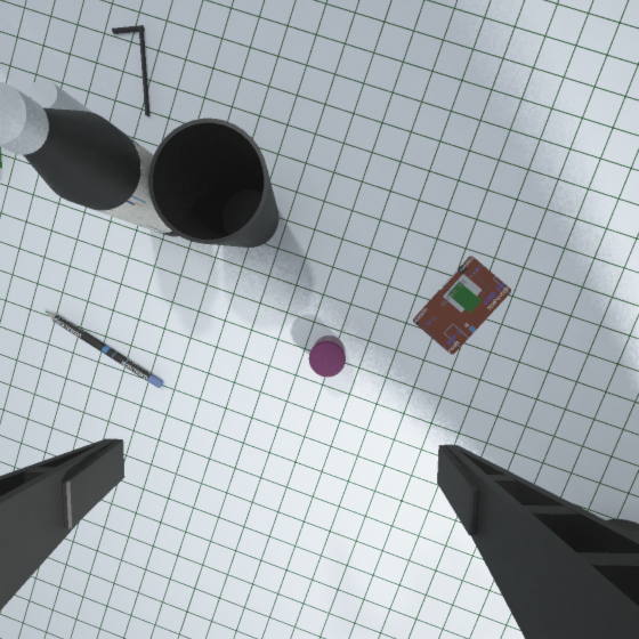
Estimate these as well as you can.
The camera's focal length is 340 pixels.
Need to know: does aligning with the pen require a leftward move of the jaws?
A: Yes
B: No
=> A: Yes
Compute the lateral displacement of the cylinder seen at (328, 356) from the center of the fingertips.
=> right: 18 mm
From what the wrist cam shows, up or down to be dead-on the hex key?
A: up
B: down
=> A: up
